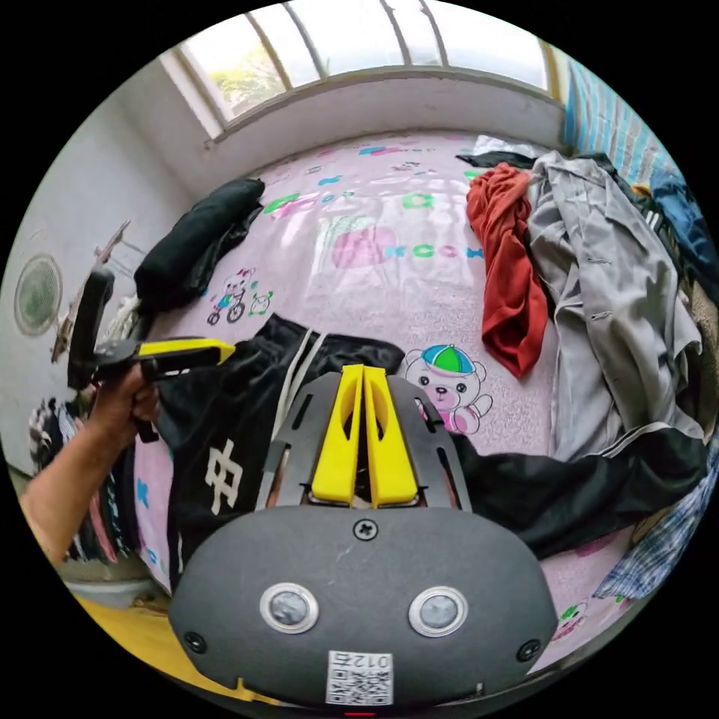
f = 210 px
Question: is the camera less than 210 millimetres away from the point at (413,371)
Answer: no

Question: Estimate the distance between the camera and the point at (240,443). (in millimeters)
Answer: 249 millimetres

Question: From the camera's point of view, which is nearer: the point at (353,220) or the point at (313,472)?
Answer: the point at (313,472)

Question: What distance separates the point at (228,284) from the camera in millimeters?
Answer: 446 millimetres

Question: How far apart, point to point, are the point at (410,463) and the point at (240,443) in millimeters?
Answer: 268 millimetres

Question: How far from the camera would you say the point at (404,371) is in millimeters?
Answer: 263 millimetres

